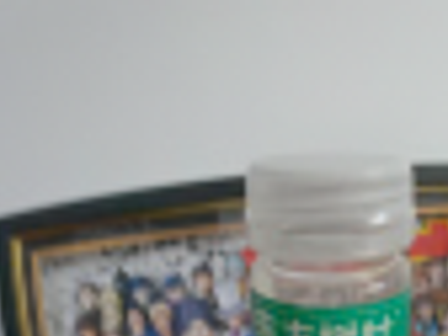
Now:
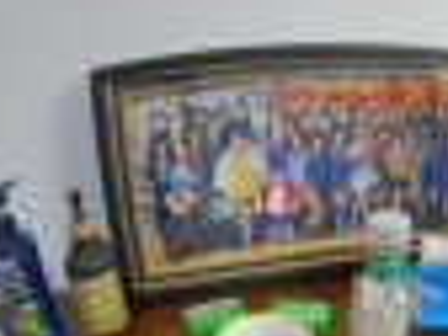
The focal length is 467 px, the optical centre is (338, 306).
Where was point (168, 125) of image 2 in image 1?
[99, 303]
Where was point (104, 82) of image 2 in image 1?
[9, 236]
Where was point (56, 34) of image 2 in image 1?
out of view
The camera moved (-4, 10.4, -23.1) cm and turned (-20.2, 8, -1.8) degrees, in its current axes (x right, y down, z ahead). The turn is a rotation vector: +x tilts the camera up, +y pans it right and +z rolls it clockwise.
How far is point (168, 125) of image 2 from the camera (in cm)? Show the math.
Match in image 1: (99, 303)
Lens distortion: too large to triangulate
Estimated depth ≈ 55.5 cm
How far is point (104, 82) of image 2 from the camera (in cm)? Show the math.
Match in image 1: (9, 236)
Lens distortion: too large to triangulate
Estimated depth ≈ 48.3 cm
